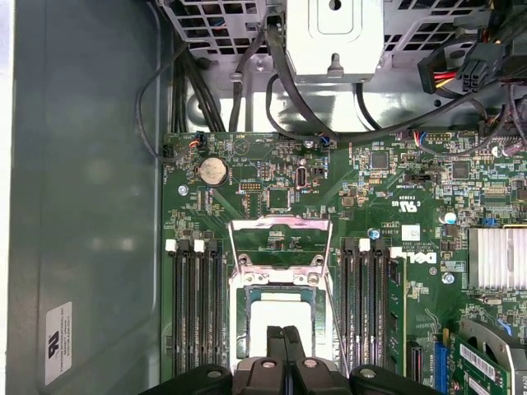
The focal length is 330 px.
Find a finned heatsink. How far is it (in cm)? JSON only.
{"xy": [496, 257], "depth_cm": 22.2}
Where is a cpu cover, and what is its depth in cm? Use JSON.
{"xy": [280, 221], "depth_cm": 23.6}
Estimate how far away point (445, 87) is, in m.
0.24
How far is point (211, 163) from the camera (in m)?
0.24
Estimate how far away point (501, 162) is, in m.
0.23
